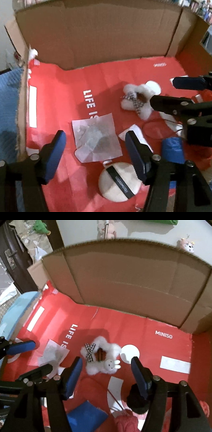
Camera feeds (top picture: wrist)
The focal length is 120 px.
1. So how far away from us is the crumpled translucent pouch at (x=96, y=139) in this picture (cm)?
Maybe 15.1 cm.
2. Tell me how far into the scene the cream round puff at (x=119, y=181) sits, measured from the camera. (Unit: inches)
Depth: 5.1 in.
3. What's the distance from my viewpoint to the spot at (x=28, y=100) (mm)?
130 mm from the camera.
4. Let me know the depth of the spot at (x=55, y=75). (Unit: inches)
The spot at (x=55, y=75) sits about 7.2 in away.
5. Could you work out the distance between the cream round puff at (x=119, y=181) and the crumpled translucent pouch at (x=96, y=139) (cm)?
My estimate is 6.3 cm.
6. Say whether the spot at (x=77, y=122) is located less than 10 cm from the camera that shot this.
no
